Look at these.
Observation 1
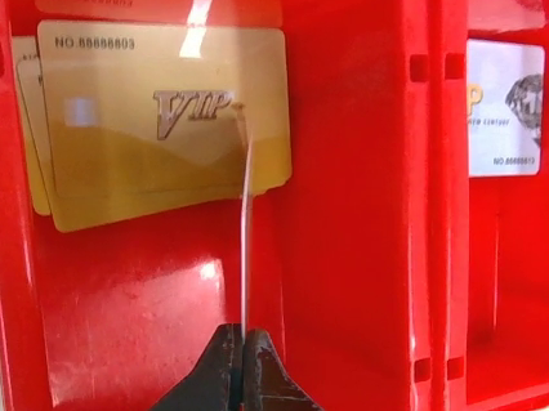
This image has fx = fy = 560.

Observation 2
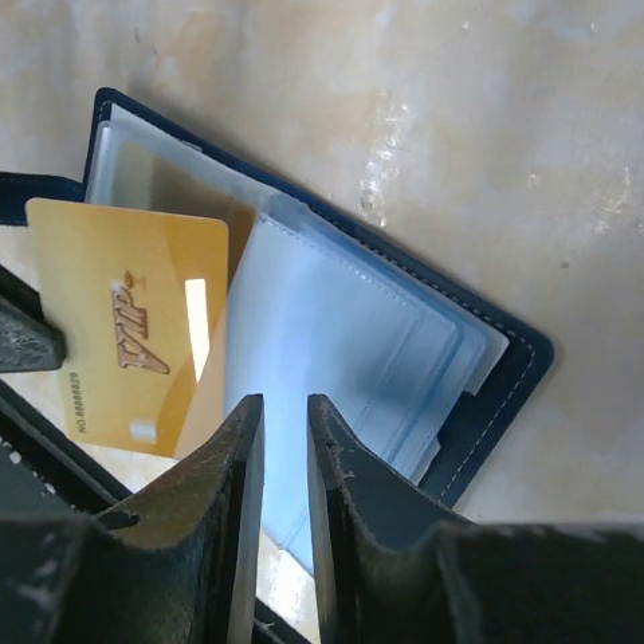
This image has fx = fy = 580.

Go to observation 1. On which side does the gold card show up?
Left
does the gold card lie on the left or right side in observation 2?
Left
